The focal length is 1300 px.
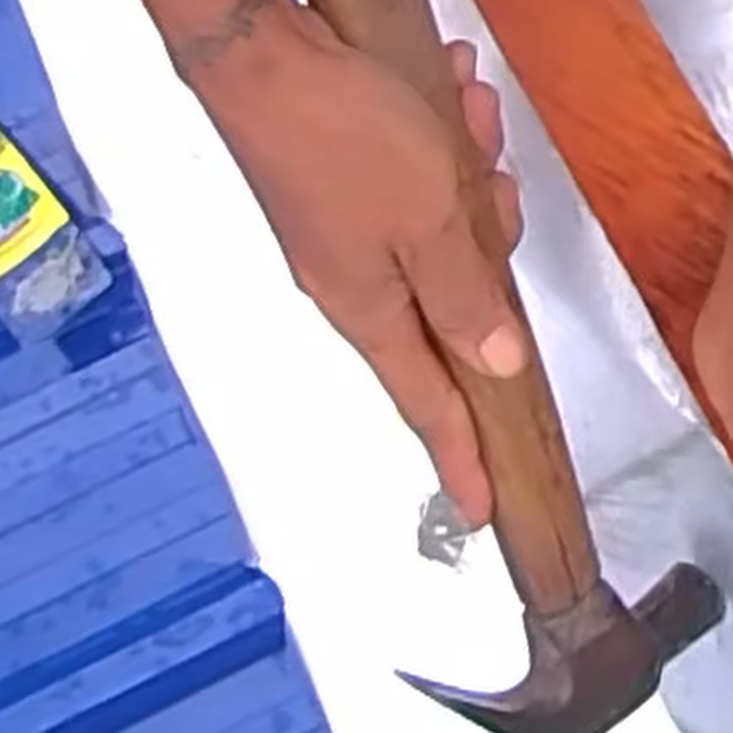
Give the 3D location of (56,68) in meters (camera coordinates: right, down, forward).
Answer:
(-0.201, -0.195, 0.861)

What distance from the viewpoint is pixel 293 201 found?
37.5 centimetres

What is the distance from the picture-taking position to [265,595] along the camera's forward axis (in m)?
0.80

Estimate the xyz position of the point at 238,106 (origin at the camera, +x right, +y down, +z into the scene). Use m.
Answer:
(-0.036, -0.073, 0.366)

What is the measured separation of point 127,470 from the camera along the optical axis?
0.85m

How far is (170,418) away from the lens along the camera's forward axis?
85.1 centimetres

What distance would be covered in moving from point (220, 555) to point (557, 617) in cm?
39.9

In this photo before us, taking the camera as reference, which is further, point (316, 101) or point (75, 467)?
point (75, 467)

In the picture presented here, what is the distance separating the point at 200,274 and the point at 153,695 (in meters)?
0.25

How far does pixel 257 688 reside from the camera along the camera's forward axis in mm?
819

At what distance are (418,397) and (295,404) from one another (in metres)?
0.40

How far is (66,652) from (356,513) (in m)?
0.19

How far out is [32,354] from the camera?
2.815 ft

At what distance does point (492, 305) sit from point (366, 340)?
0.133ft

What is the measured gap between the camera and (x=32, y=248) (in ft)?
2.79

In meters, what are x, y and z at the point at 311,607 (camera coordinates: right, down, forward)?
(-0.030, 0.137, 0.784)

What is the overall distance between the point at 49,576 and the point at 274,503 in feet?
0.51

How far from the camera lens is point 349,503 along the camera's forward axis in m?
0.79

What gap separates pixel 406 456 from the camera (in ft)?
2.62
